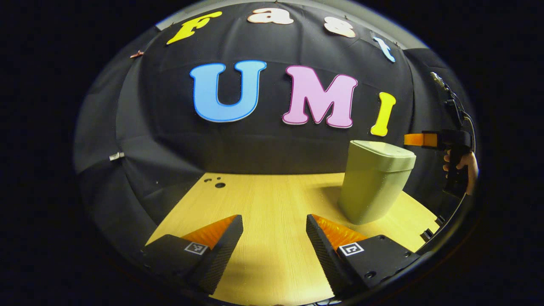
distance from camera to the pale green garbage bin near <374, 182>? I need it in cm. Looks like 27.5 centimetres.
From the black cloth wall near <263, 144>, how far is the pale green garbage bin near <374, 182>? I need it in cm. Close to 49.0 centimetres.
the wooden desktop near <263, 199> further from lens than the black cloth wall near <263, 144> no
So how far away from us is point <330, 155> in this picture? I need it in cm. It's roughly 66.2 centimetres from the lens.
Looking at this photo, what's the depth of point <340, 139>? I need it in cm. Close to 61.1 centimetres.
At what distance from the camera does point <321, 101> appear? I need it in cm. The camera is 53.1 centimetres from point <321, 101>.
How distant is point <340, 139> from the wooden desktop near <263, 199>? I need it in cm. Around 48.5 centimetres, point to point.
